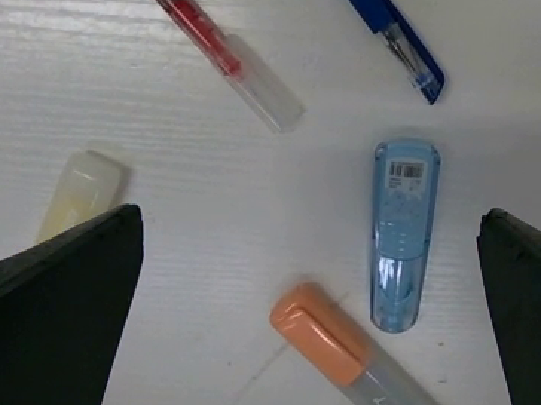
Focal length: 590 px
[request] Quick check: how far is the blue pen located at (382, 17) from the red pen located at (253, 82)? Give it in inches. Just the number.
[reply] 2.3
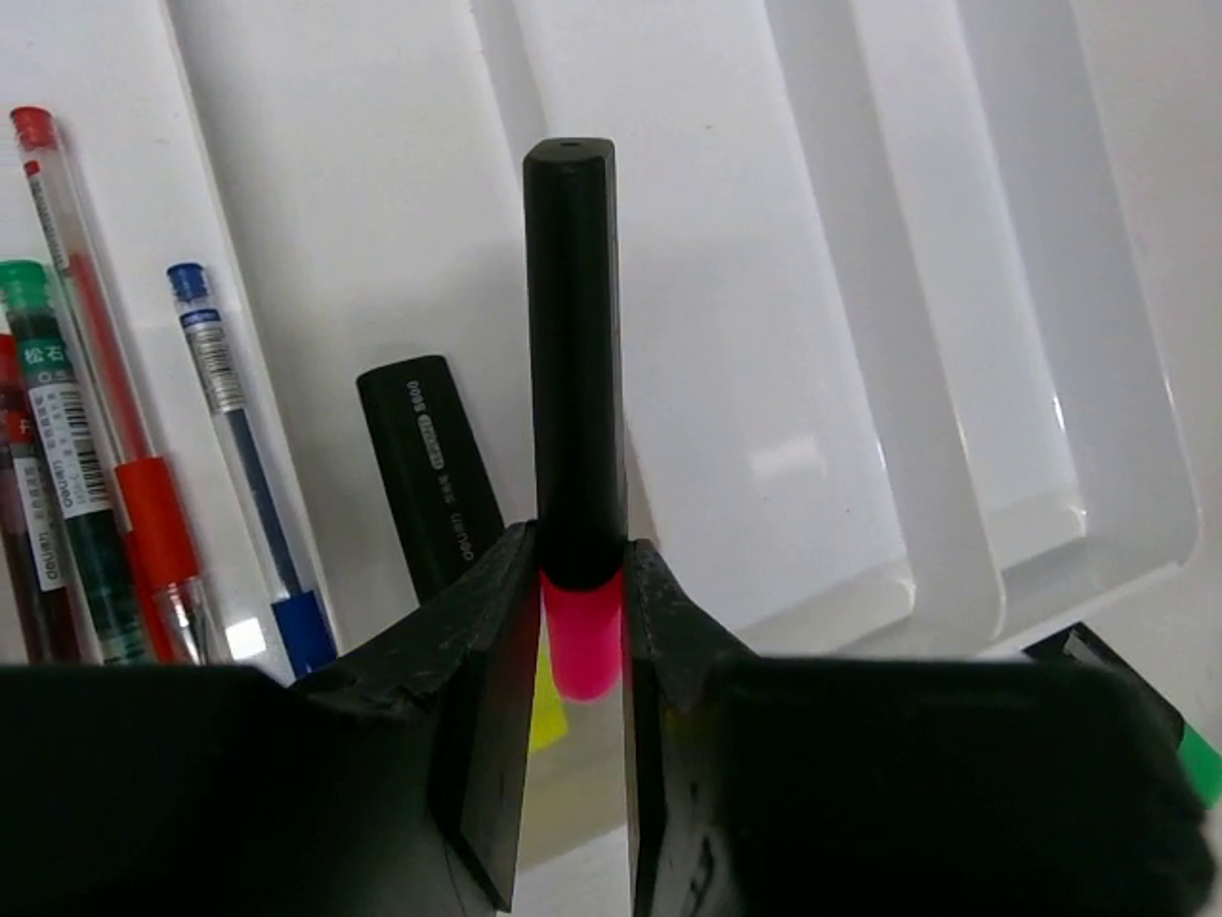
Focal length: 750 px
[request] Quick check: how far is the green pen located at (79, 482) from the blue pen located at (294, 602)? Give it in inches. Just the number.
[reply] 2.1
